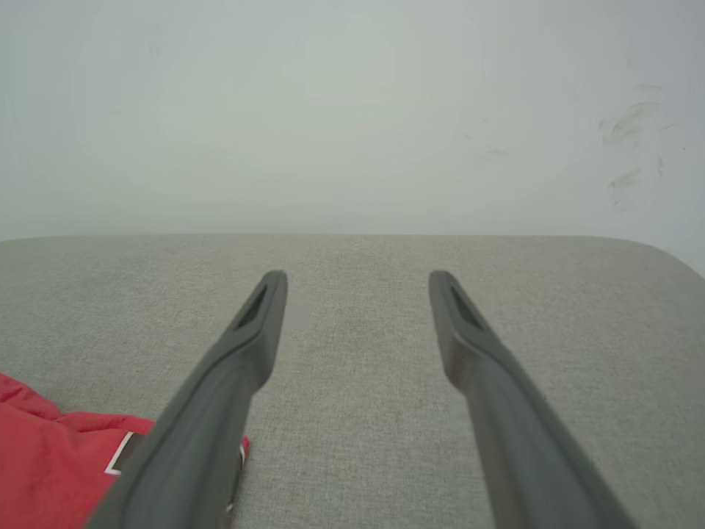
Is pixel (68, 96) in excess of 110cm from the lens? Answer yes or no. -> No
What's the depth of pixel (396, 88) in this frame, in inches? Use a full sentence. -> In camera coordinates, pixel (396, 88) has a depth of 21.7in.
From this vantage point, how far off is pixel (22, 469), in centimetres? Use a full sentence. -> From the lens, pixel (22, 469) is about 19.8cm away.
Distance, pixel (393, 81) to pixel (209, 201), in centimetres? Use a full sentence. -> The actual distance between pixel (393, 81) and pixel (209, 201) is close to 40.2cm.
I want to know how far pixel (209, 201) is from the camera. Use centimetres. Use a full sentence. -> Pixel (209, 201) appears at a camera distance of 69.5cm.
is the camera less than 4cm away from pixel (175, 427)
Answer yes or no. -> No
